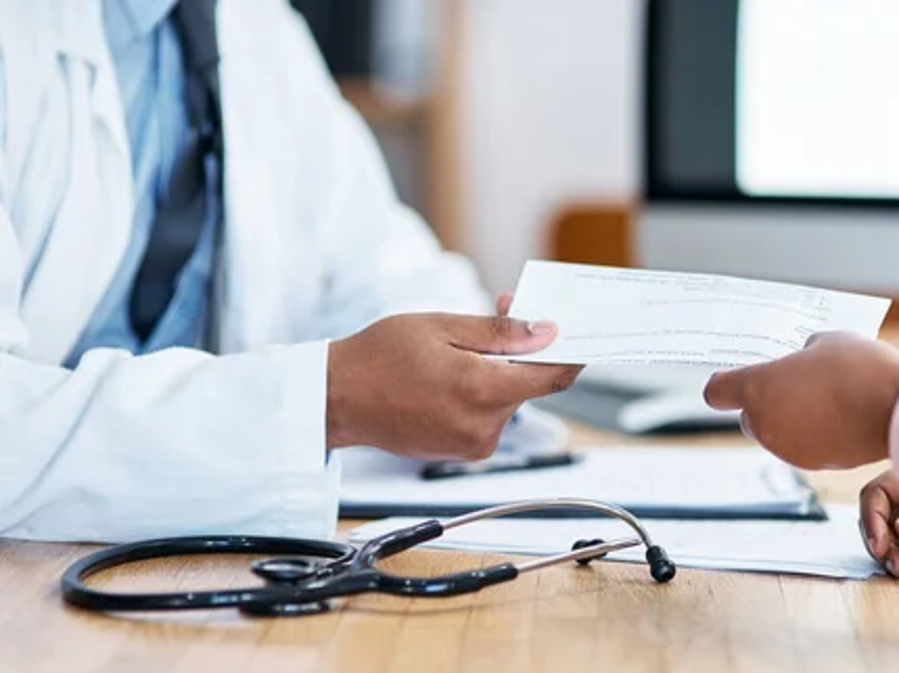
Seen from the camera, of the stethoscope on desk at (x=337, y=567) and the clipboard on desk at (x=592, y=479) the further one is the clipboard on desk.
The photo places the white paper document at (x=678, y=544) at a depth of 1.50 m.
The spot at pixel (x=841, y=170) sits 2.18 m from the camera.
